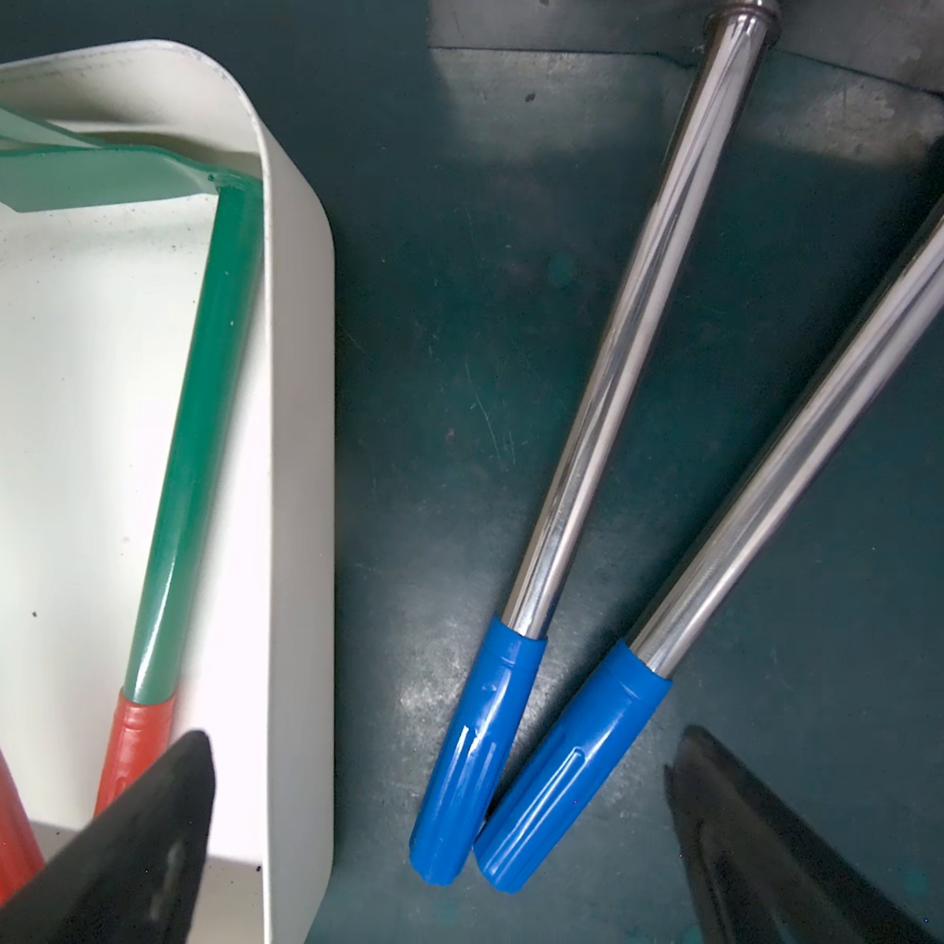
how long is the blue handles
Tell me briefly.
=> Looks like 11.7 cm.
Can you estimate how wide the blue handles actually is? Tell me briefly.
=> Something like 2.7 cm.
